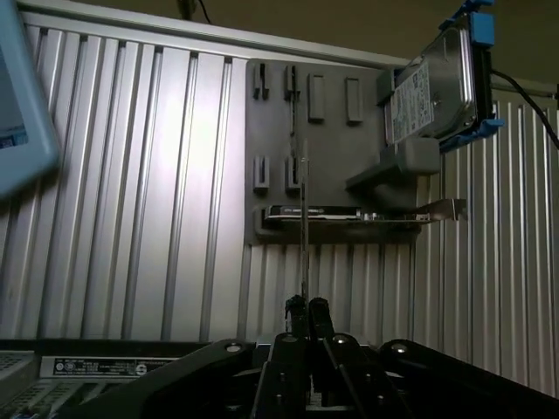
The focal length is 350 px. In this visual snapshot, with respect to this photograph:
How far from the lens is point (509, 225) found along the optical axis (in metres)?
0.442

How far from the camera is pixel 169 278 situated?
36.2 centimetres

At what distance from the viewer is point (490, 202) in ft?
1.447

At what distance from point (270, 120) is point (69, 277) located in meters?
0.266

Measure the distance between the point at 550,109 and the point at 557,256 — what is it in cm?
20.5

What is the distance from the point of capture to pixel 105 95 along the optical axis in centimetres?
37.0

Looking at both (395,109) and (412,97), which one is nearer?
(412,97)

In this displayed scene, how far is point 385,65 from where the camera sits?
1.428 ft

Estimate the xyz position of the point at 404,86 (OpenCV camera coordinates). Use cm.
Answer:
(13.3, -13.4, 36.1)

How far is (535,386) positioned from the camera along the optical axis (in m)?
0.422

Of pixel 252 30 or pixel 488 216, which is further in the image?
pixel 252 30

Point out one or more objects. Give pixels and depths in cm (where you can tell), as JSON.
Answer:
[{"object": "ram", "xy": [303, 217]}, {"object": "grey holder", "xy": [272, 113], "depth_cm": 39.0}]

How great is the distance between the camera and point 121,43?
384mm

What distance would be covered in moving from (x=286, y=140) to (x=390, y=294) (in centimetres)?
21.5

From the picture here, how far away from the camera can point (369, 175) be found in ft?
1.089

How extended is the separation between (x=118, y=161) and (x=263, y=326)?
23.5 centimetres

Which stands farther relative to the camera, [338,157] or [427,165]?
[338,157]

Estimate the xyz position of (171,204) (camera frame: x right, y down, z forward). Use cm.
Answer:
(-11.6, -0.9, 37.0)
